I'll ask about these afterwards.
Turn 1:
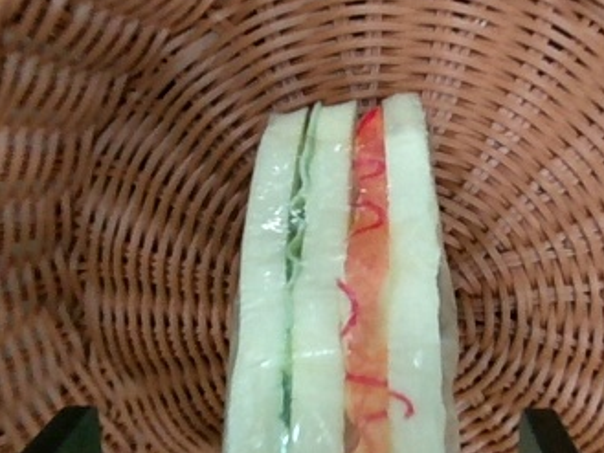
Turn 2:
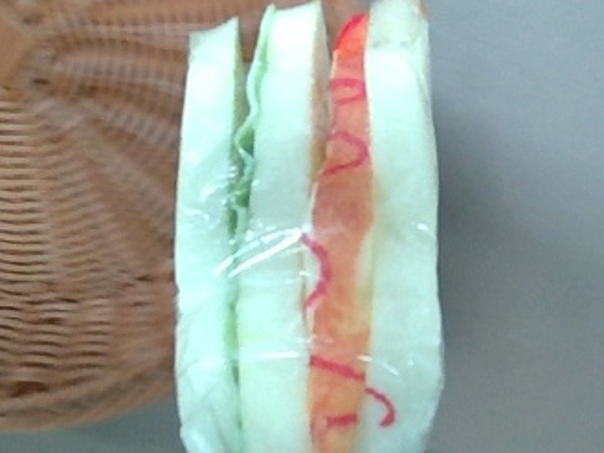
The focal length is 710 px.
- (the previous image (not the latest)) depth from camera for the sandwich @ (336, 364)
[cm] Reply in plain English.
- Roughly 16.2cm from the viewpoint.
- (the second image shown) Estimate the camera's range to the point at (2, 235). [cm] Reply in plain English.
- Close to 31.6cm.
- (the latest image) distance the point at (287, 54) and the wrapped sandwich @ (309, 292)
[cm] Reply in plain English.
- Around 4.6cm.
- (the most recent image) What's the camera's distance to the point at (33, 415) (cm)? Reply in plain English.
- Roughly 29.0cm.
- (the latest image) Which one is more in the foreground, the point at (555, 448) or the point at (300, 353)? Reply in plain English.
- I'd say the point at (300, 353).
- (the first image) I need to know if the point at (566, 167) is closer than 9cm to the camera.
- no
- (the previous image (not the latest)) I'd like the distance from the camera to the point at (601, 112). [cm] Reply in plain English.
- The camera is 20.7cm from the point at (601, 112).
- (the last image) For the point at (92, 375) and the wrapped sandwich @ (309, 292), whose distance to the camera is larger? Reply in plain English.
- The point at (92, 375).
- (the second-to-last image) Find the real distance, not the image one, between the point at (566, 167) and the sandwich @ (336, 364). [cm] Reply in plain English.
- About 10.2cm.
